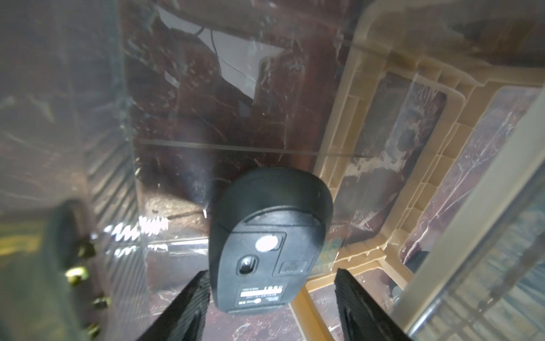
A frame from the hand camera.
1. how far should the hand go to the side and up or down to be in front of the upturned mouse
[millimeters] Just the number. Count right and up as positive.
-1, 23
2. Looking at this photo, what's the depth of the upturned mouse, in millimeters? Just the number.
87
